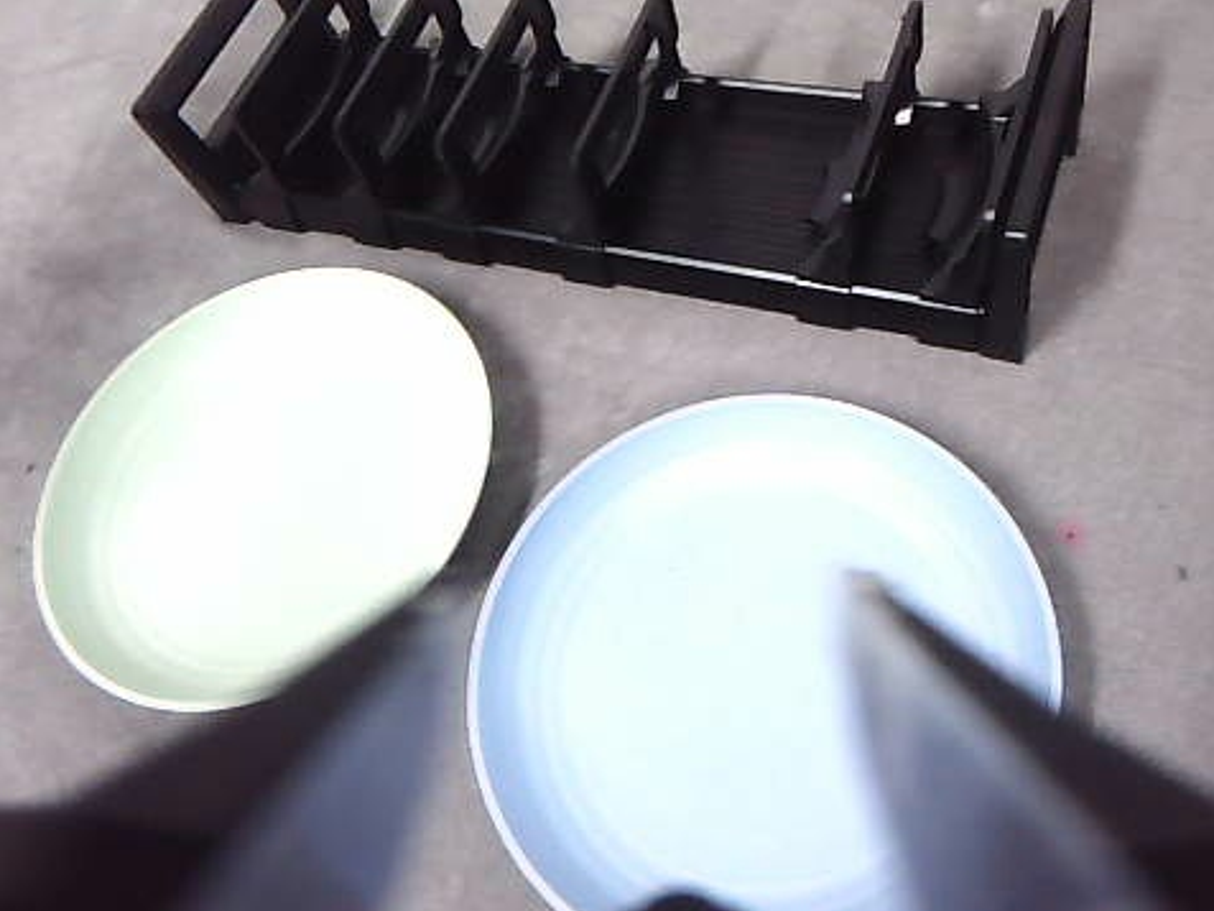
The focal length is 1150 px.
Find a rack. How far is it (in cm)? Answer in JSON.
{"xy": [883, 207], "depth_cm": 48.6}
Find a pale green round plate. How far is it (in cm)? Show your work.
Position in the image: (266, 481)
Endpoints: (48, 625), (467, 339)
Size in the image = √((467 − 48)² + (625 − 339)²) = 507 px
Physical size ≈ 20.1 cm
Depth = focal length × physical size / size in the image = 1150 × 20.1 / 507 = 45.6 cm
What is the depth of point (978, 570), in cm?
40.8
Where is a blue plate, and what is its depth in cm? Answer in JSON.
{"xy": [666, 731], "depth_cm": 40.3}
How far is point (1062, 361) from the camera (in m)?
0.442
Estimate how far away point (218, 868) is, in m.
0.071
